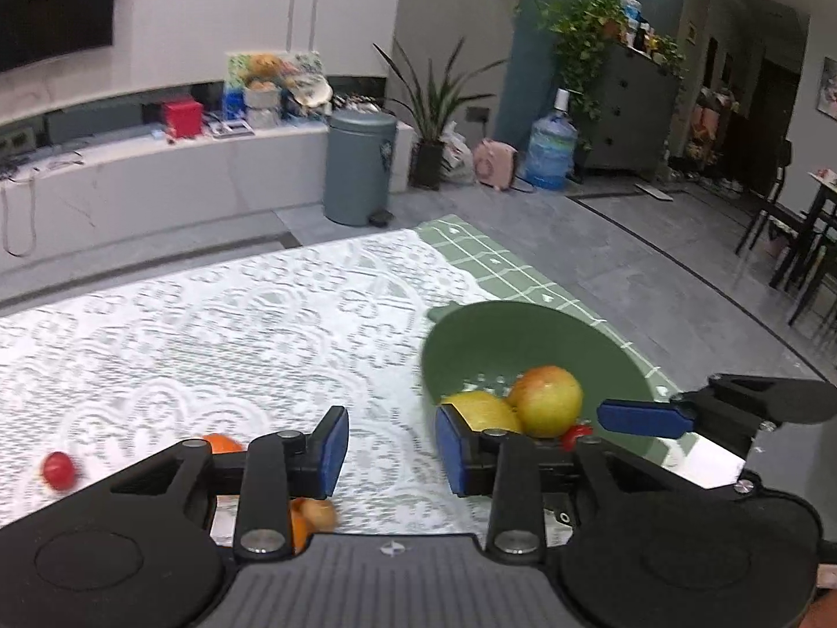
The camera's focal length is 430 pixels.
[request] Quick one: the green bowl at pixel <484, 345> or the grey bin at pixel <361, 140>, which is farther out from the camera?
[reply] the grey bin
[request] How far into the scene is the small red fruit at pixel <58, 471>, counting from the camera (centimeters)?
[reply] 24.2 centimeters
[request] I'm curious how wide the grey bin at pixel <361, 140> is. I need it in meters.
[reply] 0.235 meters
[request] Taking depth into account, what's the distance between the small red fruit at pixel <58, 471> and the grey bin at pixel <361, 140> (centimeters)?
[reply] 136.6 centimeters
